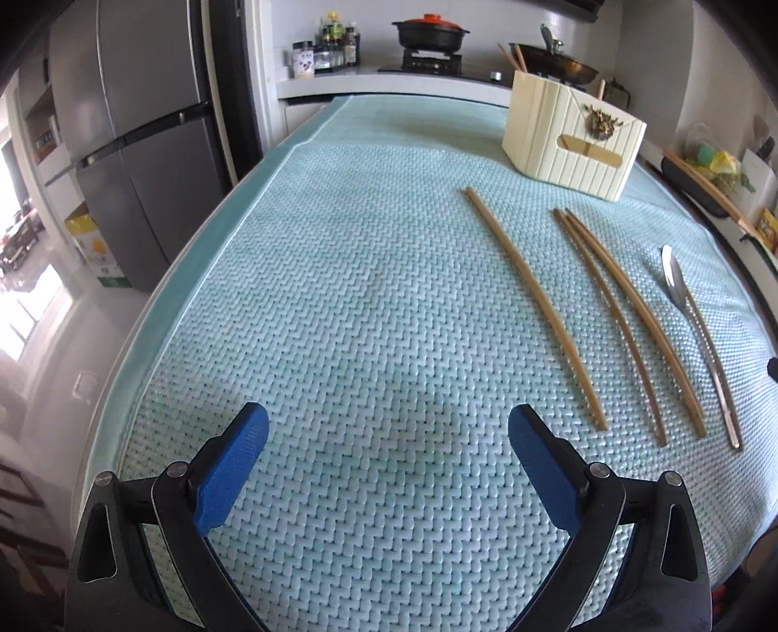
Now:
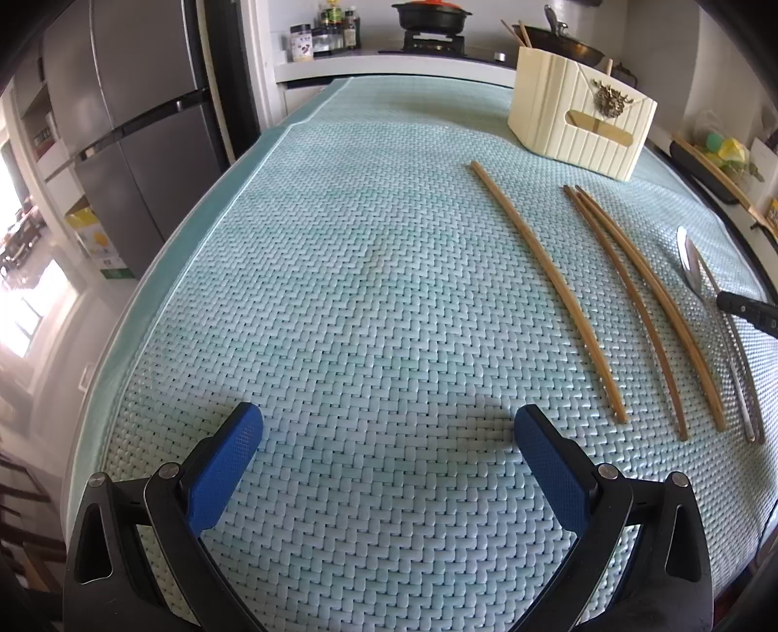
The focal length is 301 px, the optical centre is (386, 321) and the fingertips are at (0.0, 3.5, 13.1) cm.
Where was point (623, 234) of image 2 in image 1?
[608, 254]
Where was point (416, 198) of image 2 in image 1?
[414, 224]
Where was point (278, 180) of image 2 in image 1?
[284, 202]
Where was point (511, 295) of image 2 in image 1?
[500, 316]
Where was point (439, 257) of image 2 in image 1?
[436, 281]
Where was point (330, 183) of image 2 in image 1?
[333, 207]
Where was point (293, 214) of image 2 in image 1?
[299, 237]
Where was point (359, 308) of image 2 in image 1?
[363, 328]
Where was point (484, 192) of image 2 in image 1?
[478, 217]
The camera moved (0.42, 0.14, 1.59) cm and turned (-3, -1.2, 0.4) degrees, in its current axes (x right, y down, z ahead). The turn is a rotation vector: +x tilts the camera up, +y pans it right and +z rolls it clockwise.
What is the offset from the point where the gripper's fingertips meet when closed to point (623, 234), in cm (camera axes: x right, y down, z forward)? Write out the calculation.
Match in image 1: (608, 254)
Lens distortion: too large to triangulate
Estimated depth ≈ 18.1 cm
Right of the camera ≈ 19.3 cm
Down from the camera ≈ -7.1 cm
From the fingertips = (right, down, depth) − fingertips = (19.3, -7.1, 18.1) − (0.0, 3.5, 13.1) = (19.3, -10.6, 5.0) cm
Between the fingers? no
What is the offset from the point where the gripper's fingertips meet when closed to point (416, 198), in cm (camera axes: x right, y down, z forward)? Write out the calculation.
Match in image 1: (414, 224)
Lens distortion: small
Corrected for the turn = (414, 224) rotated by (3, 1.2, -0.4) degrees = (420, 206)
Parallax in y = 206 − 198 = 8 px, too small to triangulate
Estimated depth ≈ 20.1 cm
Right of the camera ≈ 2.1 cm
Down from the camera ≈ -8.8 cm
From the fingertips = (right, down, depth) − fingertips = (2.1, -8.8, 20.1) − (0.0, 3.5, 13.1) = (2.1, -12.3, 7.0) cm
Between the fingers? no
